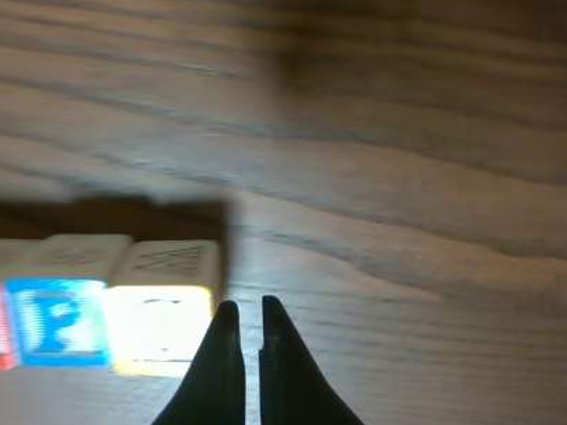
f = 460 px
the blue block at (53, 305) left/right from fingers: 5.3 centimeters left
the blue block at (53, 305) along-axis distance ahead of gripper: 3.1 centimeters
